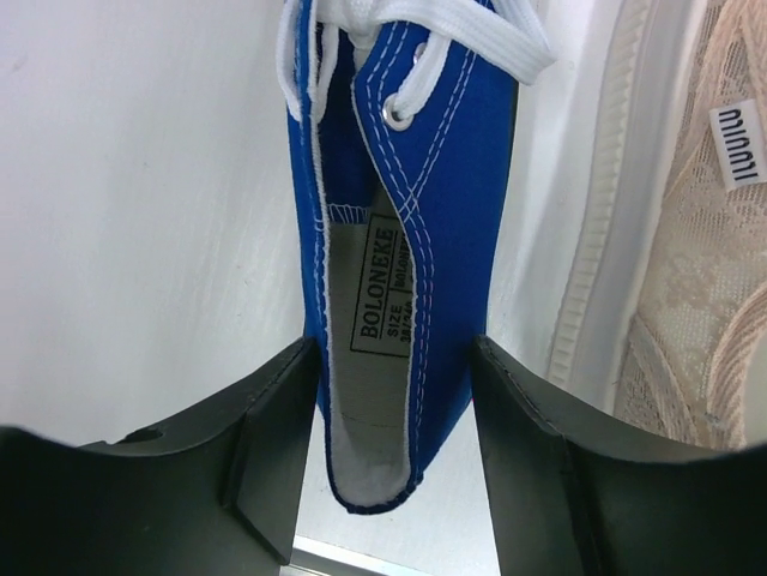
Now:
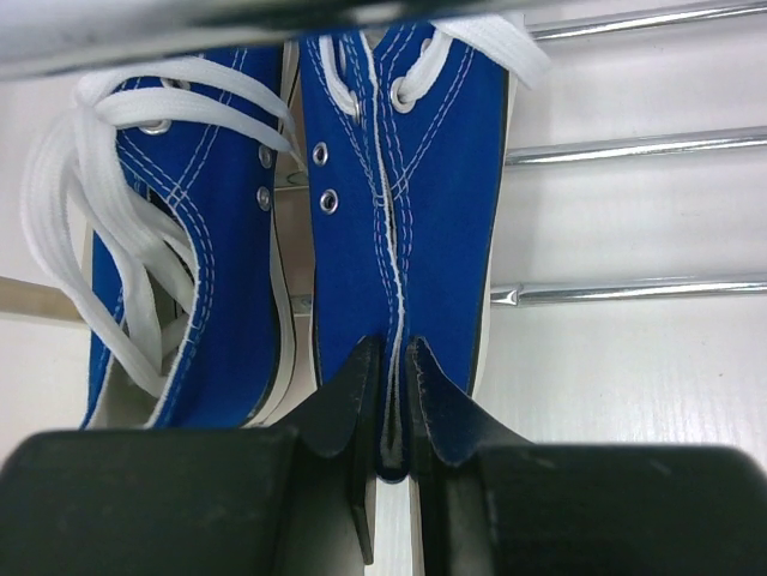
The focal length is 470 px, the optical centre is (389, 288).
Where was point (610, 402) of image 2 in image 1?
out of view
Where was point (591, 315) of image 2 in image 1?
out of view
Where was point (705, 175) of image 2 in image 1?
out of view
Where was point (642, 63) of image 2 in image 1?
out of view
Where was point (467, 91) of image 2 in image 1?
moved
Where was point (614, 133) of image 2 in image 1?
out of view
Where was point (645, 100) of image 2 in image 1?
out of view
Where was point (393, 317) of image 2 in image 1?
moved
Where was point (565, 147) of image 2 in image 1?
out of view
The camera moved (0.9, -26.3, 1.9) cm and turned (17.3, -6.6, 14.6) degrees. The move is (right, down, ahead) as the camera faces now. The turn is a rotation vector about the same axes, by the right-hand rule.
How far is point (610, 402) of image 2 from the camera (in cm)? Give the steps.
Same point in image 1: out of view, so can't triangulate
Depth by eye ≈ 19.6 cm
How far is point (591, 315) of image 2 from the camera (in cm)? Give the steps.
Same point in image 1: out of view, so can't triangulate
Depth by eye ≈ 20.3 cm
